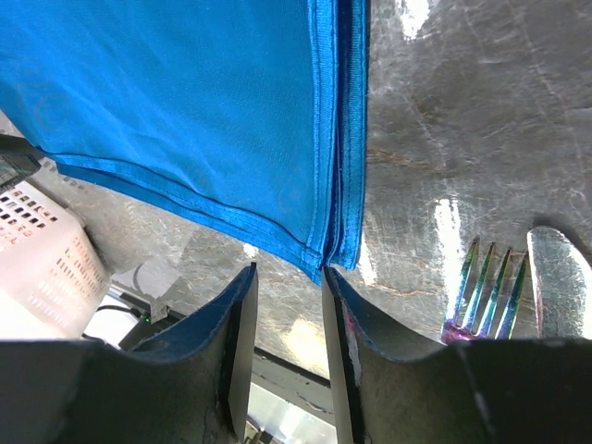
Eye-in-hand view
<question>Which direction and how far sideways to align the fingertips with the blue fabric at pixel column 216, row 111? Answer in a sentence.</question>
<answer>The horizontal offset in the image from the tool tip to the blue fabric at pixel column 216, row 111 is 30 mm to the left.</answer>
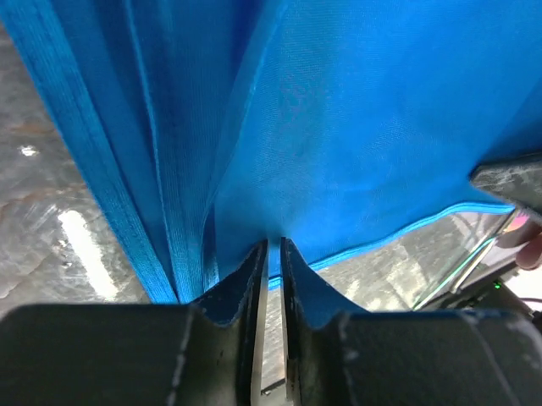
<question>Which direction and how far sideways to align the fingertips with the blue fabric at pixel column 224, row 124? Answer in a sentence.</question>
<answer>The horizontal offset in the image from the tool tip to the blue fabric at pixel column 224, row 124 is 14 mm to the left.</answer>
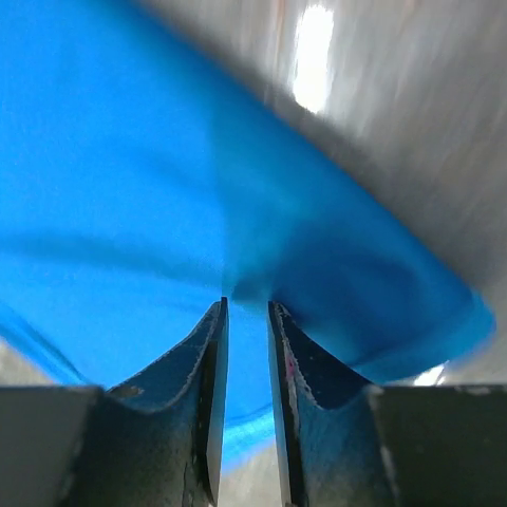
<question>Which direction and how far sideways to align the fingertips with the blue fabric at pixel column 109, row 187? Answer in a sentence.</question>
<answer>The horizontal offset in the image from the tool tip to the blue fabric at pixel column 109, row 187 is 51 mm to the left.</answer>
